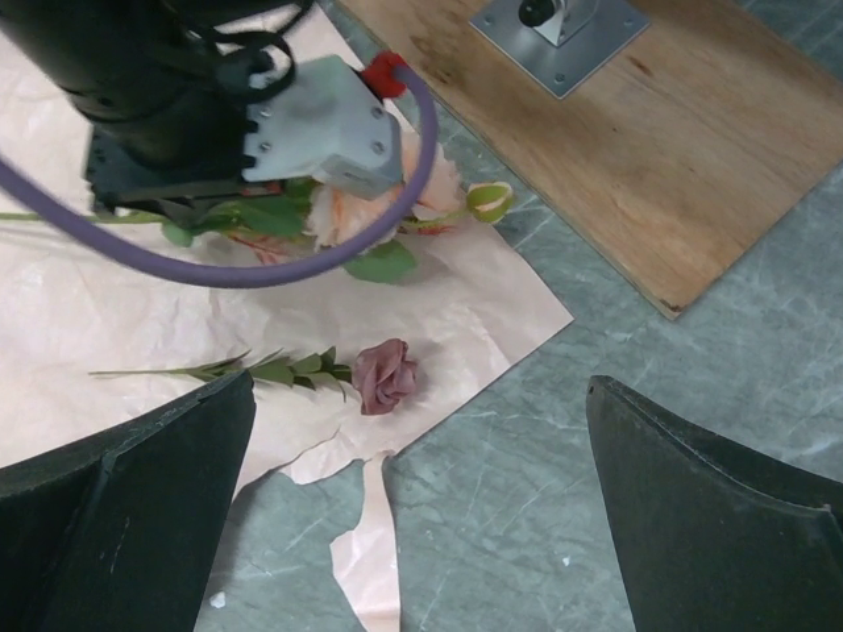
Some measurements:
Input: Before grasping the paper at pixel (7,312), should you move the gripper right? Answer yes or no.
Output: no
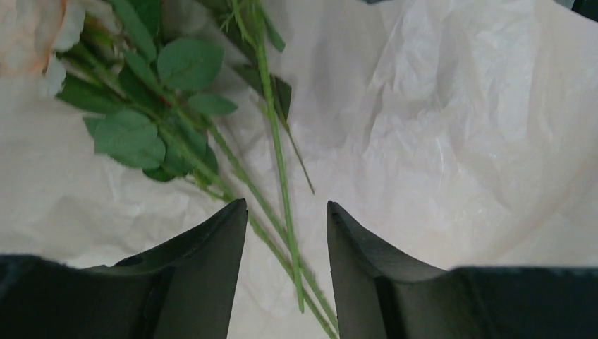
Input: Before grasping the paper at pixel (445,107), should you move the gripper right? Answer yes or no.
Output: yes
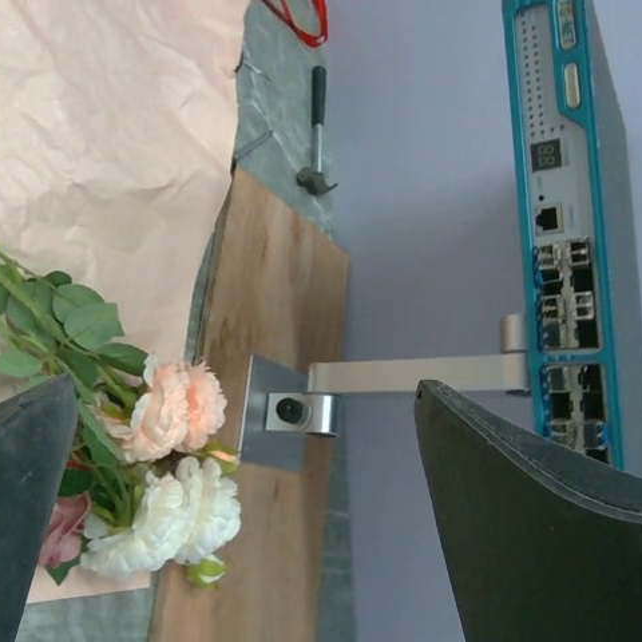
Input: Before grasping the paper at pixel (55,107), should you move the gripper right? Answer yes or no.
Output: no
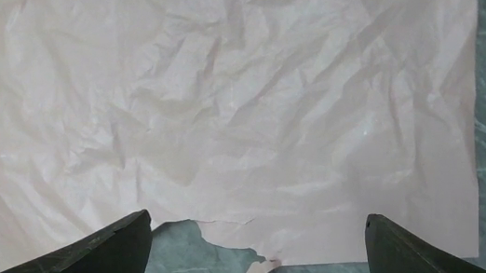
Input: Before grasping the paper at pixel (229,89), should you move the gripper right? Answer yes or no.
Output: no
